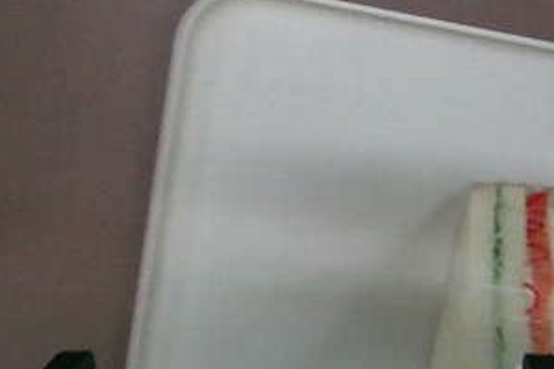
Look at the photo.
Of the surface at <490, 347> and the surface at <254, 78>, the surface at <254, 78> is lower.
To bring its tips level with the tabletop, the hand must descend 19.9 centimeters.
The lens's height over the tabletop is 35.4 centimeters.
